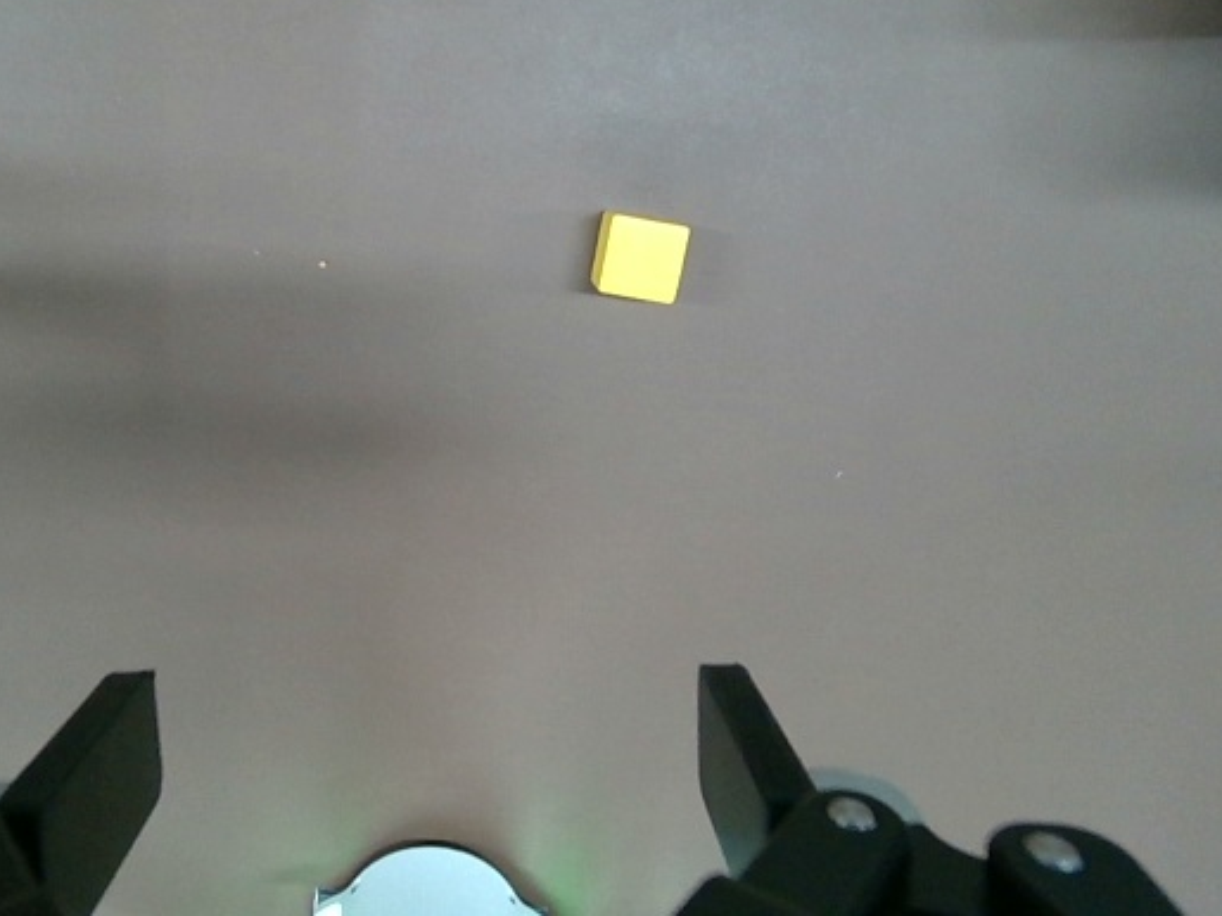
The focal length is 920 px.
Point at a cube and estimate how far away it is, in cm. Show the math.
Pixel: (644, 259)
Edges: (595, 251), (684, 265)
Size in the image = √((684 − 595)² + (265 − 251)²) = 90 px
True size ≈ 5.7 cm
Distance from the camera = focal length × true size ÷ size in the image = 920 × 5.7 ÷ 90 = 58.3 cm
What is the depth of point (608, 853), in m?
0.723
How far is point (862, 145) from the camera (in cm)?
60.4
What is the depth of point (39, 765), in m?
0.120
